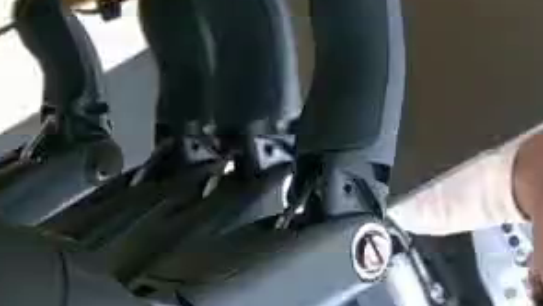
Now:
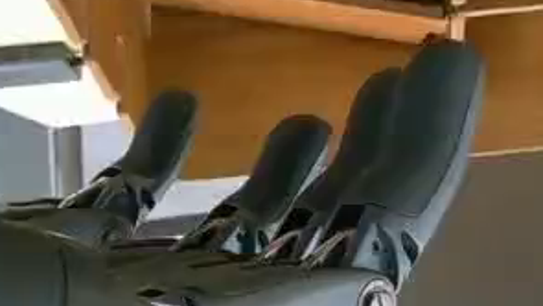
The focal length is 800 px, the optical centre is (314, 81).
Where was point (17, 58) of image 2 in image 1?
out of view
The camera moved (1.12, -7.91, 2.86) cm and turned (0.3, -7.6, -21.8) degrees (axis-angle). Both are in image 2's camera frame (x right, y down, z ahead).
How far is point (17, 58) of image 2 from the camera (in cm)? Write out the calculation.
In image 1: out of view, so can't triangulate
Depth by eye ≈ 53.9 cm
